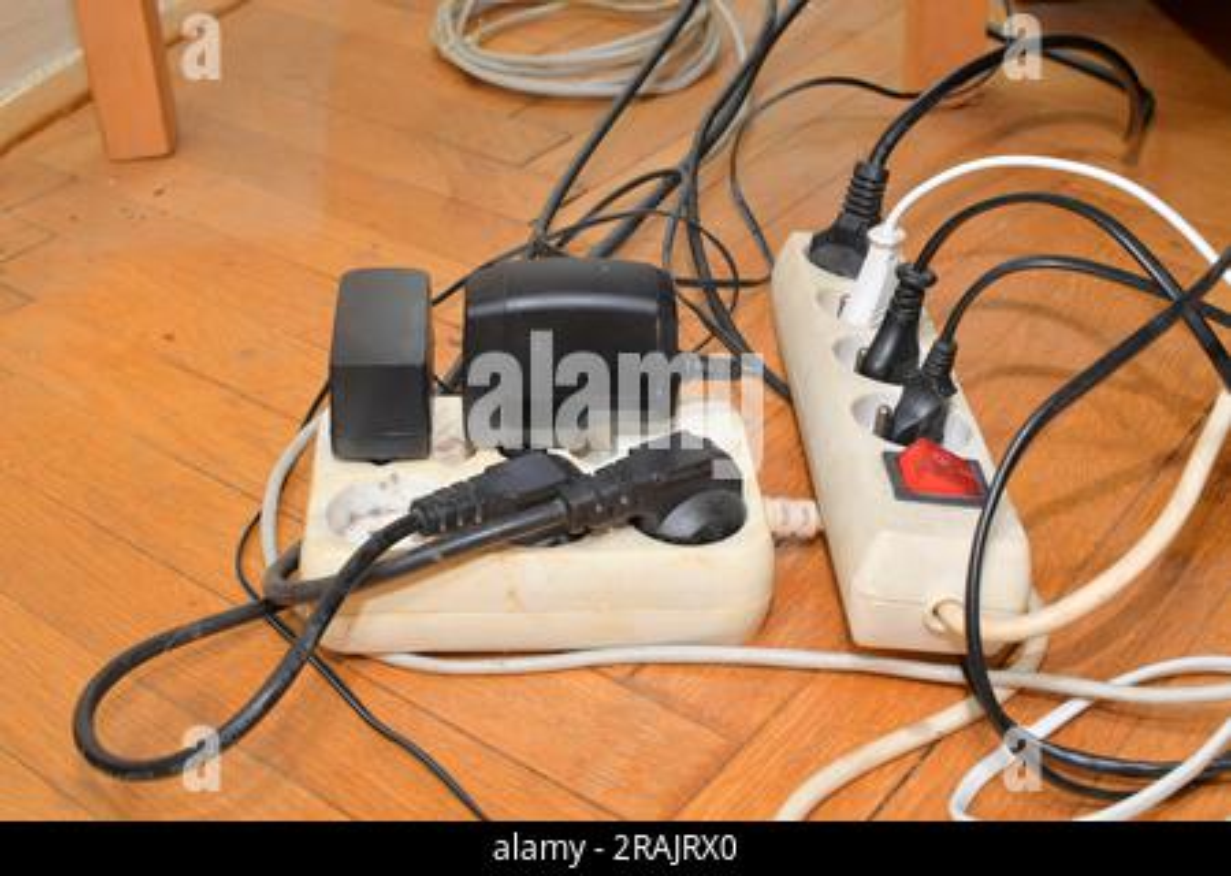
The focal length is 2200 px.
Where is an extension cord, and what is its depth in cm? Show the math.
Location: (537, 578)
Edges: (302, 551), (772, 573)
Apparent size = √((772 − 302)² + (573 − 551)²) = 471 px
True size ≈ 16.3 cm
Depth = focal length × true size ÷ apparent size = 2200 × 16.3 ÷ 471 = 76.1 cm
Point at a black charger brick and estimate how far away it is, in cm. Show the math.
Location: (381, 365)
Edges: (378, 461), (384, 269)
Apparent size = √((384 − 378)² + (461 − 269)²) = 192 px
True size ≈ 6.8 cm
Depth = focal length × true size ÷ apparent size = 2200 × 6.8 ÷ 192 = 77.9 cm
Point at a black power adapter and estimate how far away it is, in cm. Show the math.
Location: (567, 351)
Edges: (466, 381), (677, 318)
Apparent size = √((677 − 466)² + (381 − 318)²) = 220 px
True size ≈ 8.0 cm
Depth = focal length × true size ÷ apparent size = 2200 × 8.0 ÷ 220 = 80.0 cm
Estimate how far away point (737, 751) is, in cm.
74.7
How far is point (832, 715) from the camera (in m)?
0.762
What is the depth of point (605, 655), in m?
0.772
